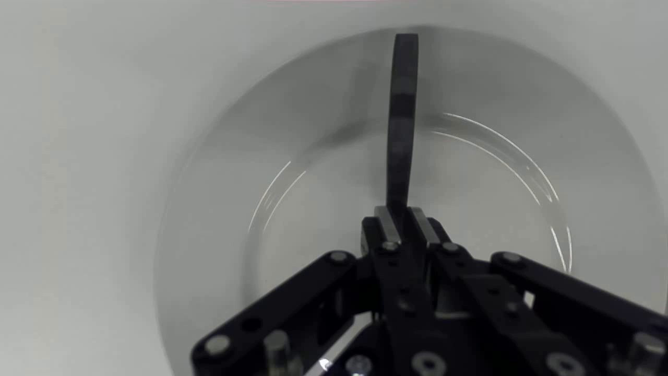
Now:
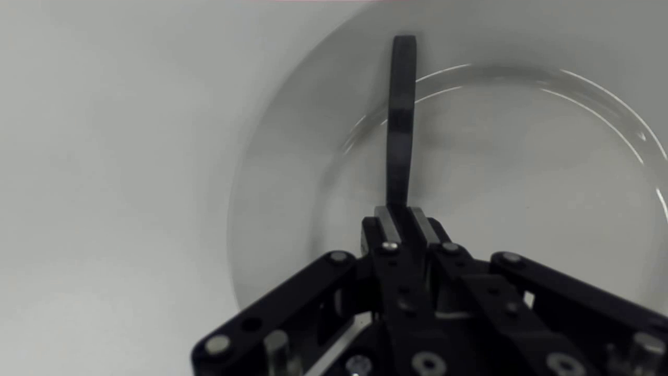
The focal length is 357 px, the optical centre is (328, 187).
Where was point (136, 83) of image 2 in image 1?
[57, 122]
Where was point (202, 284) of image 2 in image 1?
[128, 330]
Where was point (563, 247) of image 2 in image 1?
hidden
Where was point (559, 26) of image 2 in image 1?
[462, 81]
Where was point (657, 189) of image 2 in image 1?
[550, 222]
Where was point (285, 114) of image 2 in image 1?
[213, 157]
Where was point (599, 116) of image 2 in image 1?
[500, 159]
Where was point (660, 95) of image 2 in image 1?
[546, 142]
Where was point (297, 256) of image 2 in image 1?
[228, 297]
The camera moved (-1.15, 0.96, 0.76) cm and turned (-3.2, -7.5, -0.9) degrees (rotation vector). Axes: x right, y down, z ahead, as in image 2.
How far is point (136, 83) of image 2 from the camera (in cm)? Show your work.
Same point in image 1: (57, 122)
Lens distortion: small
Without the rotation = (57, 122) rotated by (3.2, 7.5, 0.9) degrees = (123, 104)
Parallax in y = 104 - 83 = 21 px
Pixels from centre = 104 - 187 = -83 px
Depth = (focal length * move down - pixels from centre * move ahead) / parallax = (357 * 0.96 - (-83) * 0.76) / 21 = (342.72 - (-63.08)) / 21 = 405.8 / 21 = 19.3 cm
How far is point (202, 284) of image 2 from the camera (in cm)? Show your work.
Same point in image 1: (128, 330)
Lens distortion: small
Without the rotation = (128, 330) rotated by (3.2, 7.5, 0.9) degrees = (187, 297)
Parallax in x = 187 - 202 = -15 px
Pixels from centre = 187 - 328 = -141 px
Depth = (focal length * move right - pixels from centre * move ahead) / parallax = (357 * (-1.15) - (-141) * 0.76) / (-15) = (-410.55 - (-107.16)) / (-15) = -303.39 / (-15) = 20.2 cm
